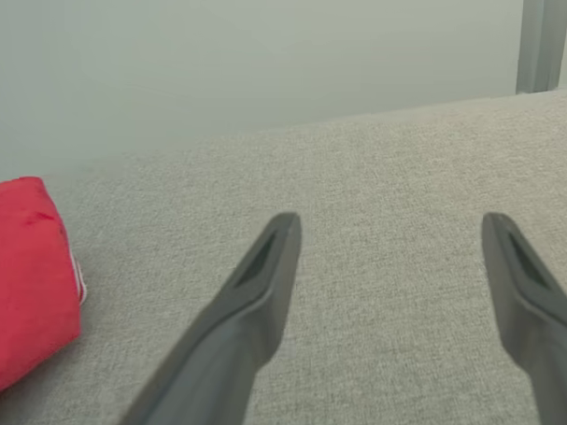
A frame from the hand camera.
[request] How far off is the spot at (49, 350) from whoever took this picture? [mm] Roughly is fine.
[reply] I'd estimate 209 mm.
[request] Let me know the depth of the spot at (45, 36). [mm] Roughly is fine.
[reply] About 649 mm.
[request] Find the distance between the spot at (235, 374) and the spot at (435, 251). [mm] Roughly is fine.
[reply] I'd say 171 mm.
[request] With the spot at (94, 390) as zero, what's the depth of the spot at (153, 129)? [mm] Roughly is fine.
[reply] The gap is 514 mm.
